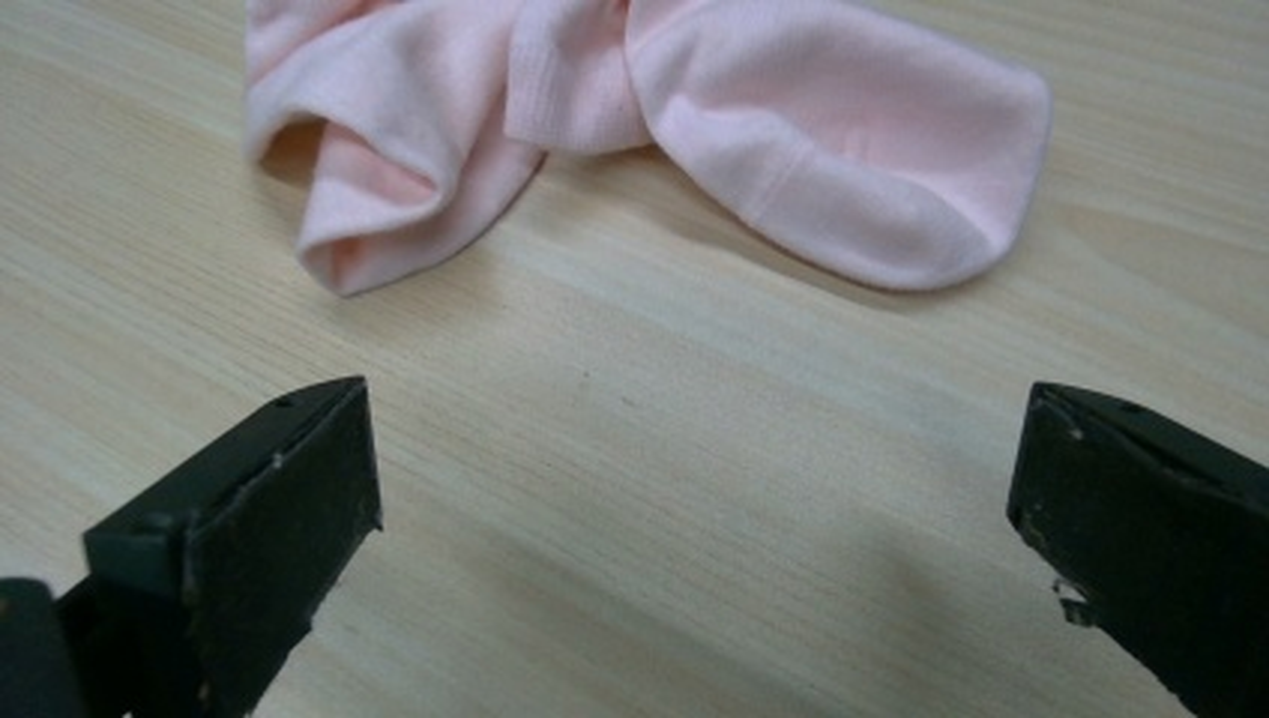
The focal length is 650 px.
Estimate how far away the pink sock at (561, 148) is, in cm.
14.3
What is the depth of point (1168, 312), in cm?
13.3
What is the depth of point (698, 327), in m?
0.136
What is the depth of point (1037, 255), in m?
0.140
